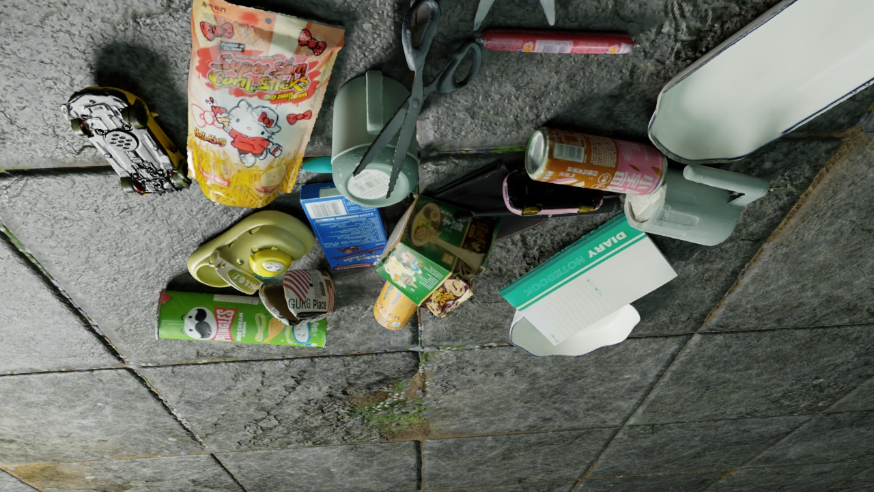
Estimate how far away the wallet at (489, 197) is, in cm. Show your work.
Edges: (466, 174), (509, 236)
Physical size ≈ 9.3 cm
Apparent size = √((509 - 466)² + (236 - 174)²) = 75 px
Focal length ≈ 630 px
Distance from the camera = focal length · physical size / apparent size = 630 · 9.3 / 75 = 78.1 cm
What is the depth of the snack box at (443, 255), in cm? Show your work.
Edges: (461, 208), (414, 304)
Physical size ≈ 13.0 cm
Apparent size = √((461 - 414)² + (304 - 208)²) = 107 px
Distance from the camera = focal length · physical size / apparent size = 630 · 13.0 / 107 = 76.5 cm
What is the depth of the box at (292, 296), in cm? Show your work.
Edges: (259, 296), (335, 296)
Physical size ≈ 9.9 cm
Apparent size = 335 - 259 = 76 px
Distance from the camera = focal length · physical size / apparent size = 630 · 9.9 / 76 = 82.1 cm
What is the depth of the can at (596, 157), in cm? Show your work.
Edges: (526, 151), (665, 174)
Physical size ≈ 15.5 cm
Apparent size = √((665 - 526)² + (174 - 151)²) = 141 px
Distance from the camera = focal length · physical size / apparent size = 630 · 15.5 / 141 = 69.3 cm
